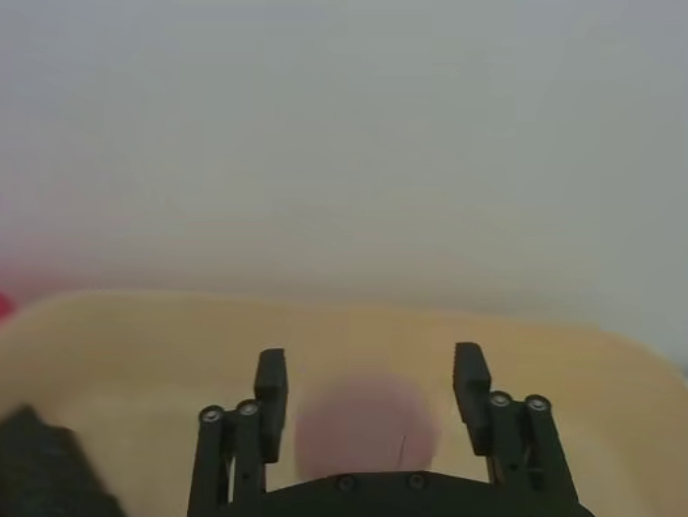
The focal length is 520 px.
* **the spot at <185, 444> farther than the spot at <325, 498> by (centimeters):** 17.5
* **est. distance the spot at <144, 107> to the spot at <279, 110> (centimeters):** 6.5
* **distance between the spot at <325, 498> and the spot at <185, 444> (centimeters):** 20.1
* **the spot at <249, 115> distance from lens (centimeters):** 24.7
